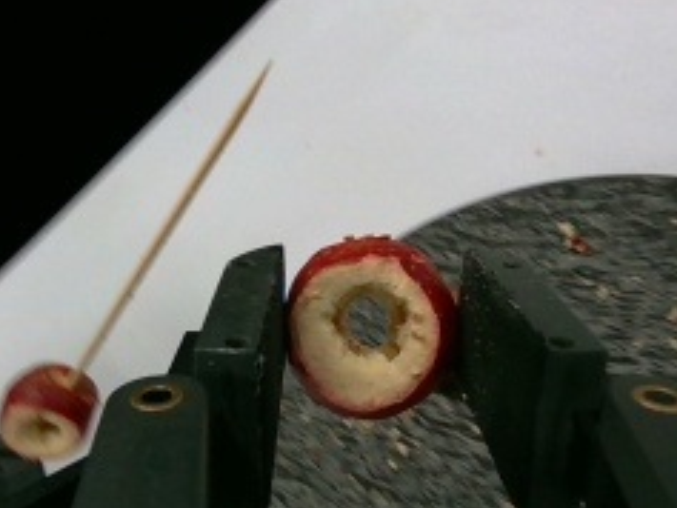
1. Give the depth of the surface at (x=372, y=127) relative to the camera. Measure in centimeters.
~34.4 centimeters
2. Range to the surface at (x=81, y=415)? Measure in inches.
~7.6 inches
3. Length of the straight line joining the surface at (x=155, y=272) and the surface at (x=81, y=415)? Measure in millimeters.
~172 millimeters
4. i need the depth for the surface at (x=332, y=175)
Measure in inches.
~13.1 inches
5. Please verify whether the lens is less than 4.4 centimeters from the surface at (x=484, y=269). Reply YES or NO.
NO
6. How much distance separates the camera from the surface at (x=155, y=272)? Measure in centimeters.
~35.7 centimeters
